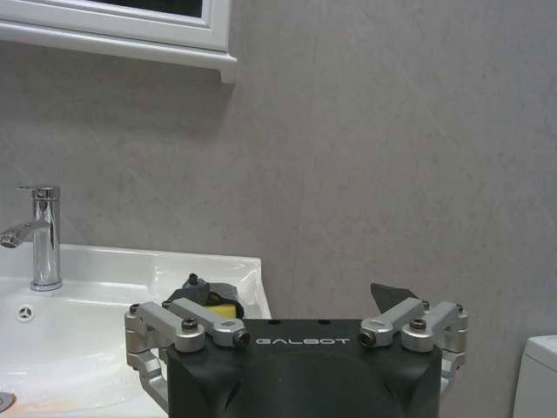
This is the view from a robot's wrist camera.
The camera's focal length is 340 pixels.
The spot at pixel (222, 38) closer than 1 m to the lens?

yep

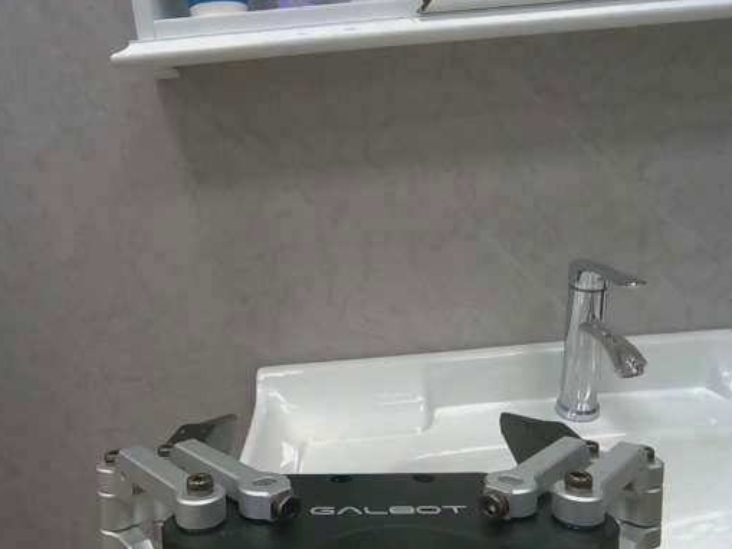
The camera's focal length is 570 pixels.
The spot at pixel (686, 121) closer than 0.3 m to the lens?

nope

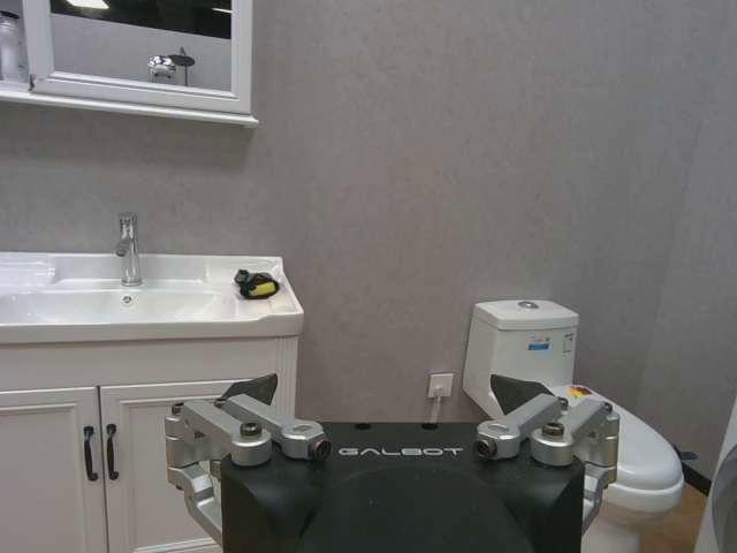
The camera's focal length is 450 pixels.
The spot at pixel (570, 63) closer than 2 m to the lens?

yep

